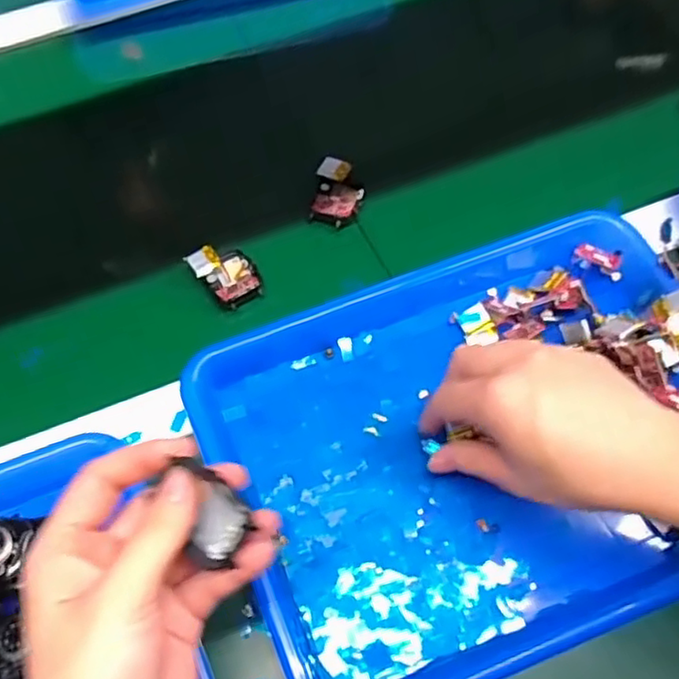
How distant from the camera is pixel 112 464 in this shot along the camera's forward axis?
0.254 m

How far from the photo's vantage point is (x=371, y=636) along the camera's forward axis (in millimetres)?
331

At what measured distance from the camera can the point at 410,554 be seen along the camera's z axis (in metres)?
0.361

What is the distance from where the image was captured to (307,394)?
0.415 metres

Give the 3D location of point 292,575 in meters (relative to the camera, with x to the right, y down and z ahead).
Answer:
(-0.028, 0.142, 0.348)

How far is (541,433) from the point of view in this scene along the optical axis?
307 millimetres

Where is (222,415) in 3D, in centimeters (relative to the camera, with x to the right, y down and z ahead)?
(-7.8, 5.5, 40.4)

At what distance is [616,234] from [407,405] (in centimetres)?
19.1

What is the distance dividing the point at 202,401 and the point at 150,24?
0.463m

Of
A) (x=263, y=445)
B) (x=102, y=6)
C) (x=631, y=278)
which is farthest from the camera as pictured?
(x=102, y=6)

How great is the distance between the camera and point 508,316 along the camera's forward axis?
44.3 centimetres

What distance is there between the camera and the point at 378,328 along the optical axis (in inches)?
17.56

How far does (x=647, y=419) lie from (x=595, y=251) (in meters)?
0.189

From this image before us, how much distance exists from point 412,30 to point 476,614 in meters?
0.820

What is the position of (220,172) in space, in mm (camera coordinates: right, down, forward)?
(-198, -252, 1068)

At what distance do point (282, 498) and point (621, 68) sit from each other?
123.8 centimetres

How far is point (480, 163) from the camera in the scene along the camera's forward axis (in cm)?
96.7

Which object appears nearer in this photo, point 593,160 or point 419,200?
point 593,160

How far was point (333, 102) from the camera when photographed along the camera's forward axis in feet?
3.300

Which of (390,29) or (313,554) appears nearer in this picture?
(313,554)

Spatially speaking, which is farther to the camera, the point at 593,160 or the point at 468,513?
the point at 593,160

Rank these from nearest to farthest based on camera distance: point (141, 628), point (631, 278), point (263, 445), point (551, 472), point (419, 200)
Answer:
point (141, 628), point (551, 472), point (263, 445), point (631, 278), point (419, 200)

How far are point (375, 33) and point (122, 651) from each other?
92.1 centimetres
